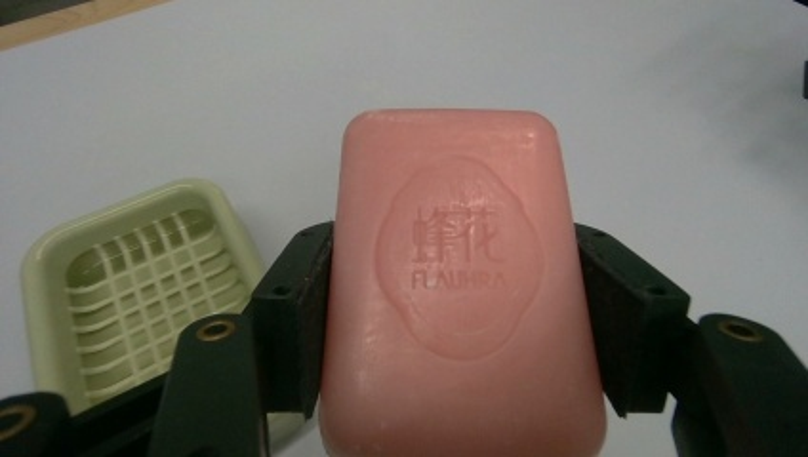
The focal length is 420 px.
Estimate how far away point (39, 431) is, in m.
0.05
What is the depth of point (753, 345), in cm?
6.1
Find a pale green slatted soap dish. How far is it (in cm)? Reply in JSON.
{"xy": [122, 286], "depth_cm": 18.6}
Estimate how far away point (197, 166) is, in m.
0.24
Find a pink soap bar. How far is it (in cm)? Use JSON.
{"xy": [462, 286], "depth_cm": 7.4}
